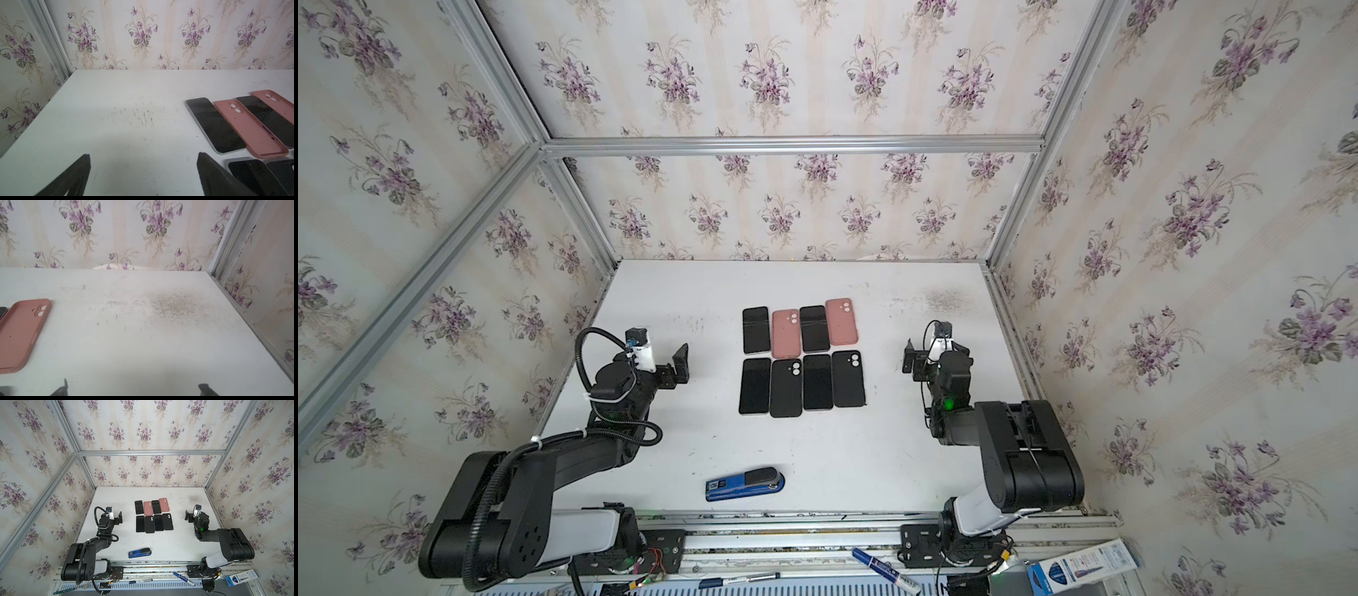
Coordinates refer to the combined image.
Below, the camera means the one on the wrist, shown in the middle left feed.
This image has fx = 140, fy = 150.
- Exercise: find the lateral displacement from the fingertips to the empty pink case near x=9, y=341. Answer in centimetres. Roughly is fine. Return JSON. Count right as positive.
- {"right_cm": -21}
- Along the approach direction, how far must the gripper still advance to reach the empty pink case near x=9, y=341? Answer in centimetres. Roughly is fine. Return JSON.
- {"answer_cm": 12}
